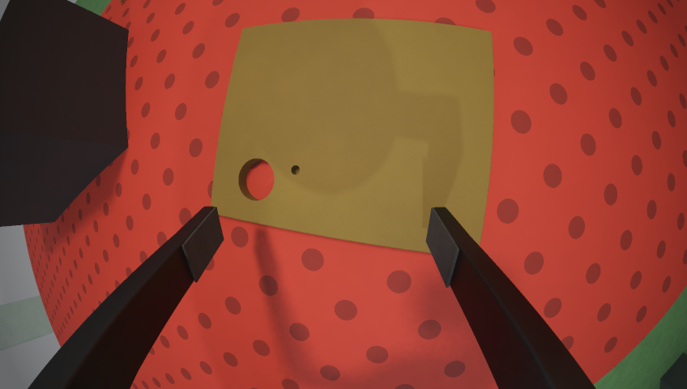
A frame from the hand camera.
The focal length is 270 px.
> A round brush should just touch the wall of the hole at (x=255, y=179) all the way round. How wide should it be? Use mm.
25
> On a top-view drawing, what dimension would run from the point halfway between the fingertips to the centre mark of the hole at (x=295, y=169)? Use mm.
36
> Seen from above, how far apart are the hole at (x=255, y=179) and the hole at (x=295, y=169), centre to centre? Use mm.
26
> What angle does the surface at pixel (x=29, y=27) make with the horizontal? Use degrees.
90
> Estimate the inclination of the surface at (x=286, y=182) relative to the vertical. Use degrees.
90
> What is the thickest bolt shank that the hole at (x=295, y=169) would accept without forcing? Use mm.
5
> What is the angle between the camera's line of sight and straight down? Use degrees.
13
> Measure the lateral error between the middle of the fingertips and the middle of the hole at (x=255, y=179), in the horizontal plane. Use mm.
53
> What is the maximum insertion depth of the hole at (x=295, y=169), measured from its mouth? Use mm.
6
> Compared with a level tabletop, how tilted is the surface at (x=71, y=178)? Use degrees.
90
